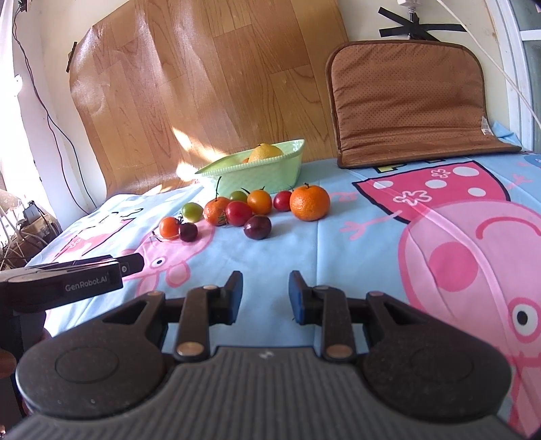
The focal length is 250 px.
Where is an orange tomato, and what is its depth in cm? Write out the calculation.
Location: (260, 200)
Edges: (247, 202), (272, 202)
Size in the image = 272 - 247 = 25 px
Real size: about 3.1 cm
Distance = focal length * real size / size in the image = 250 * 3.1 / 25 = 31.0 cm
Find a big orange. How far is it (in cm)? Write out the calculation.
Location: (310, 200)
Edges: (289, 199), (329, 206)
Size in the image = sqrt((329 - 289)^2 + (206 - 199)^2) = 41 px
Real size: about 4.2 cm
Distance = focal length * real size / size in the image = 250 * 4.2 / 41 = 25.6 cm
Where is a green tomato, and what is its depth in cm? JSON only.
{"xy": [192, 211], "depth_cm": 34.1}
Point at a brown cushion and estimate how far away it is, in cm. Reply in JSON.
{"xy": [406, 100], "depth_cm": 41.8}
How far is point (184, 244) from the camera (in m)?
0.293
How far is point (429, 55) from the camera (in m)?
0.357
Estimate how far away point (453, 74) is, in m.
0.359
